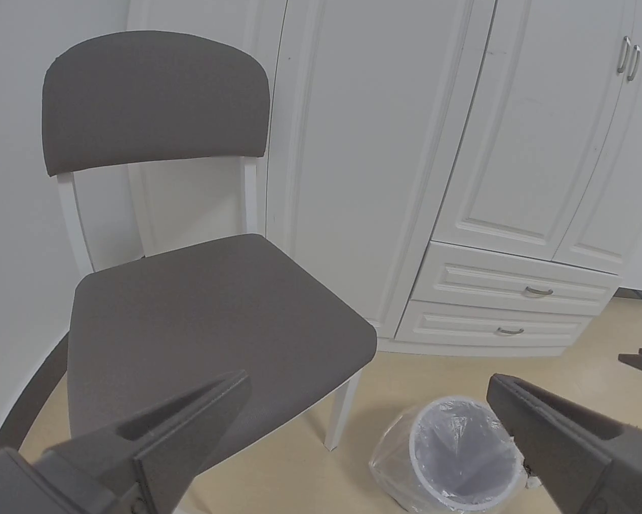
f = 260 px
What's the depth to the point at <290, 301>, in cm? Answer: 39.3 cm.
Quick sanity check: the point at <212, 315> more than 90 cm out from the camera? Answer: No.
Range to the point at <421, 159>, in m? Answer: 0.508 m.
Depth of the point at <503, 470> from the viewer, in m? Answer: 0.332 m.
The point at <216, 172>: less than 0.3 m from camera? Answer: No.
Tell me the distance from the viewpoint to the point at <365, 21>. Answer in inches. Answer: 15.1 in.
